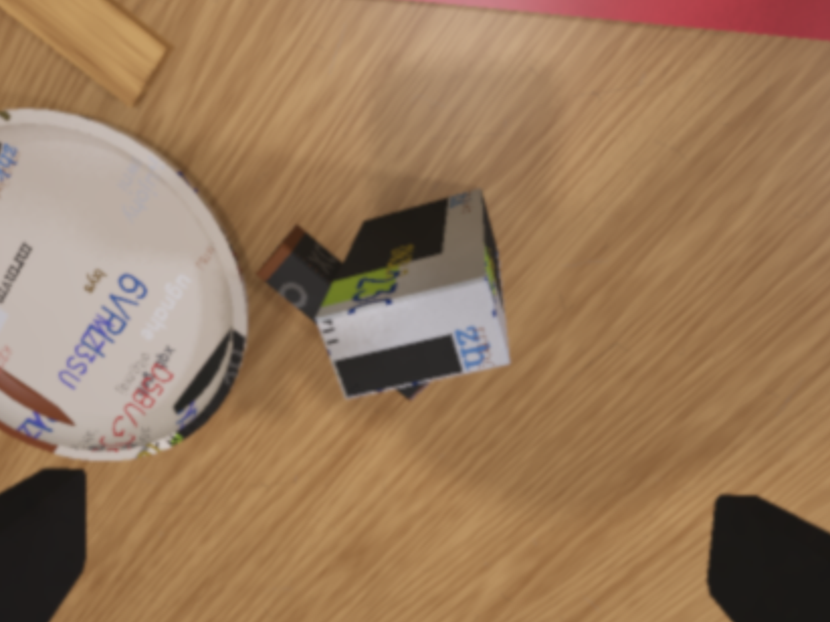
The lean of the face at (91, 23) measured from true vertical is 90 deg.
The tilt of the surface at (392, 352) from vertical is 90 deg.
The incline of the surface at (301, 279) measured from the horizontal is 1 deg.
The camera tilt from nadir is 24 deg.
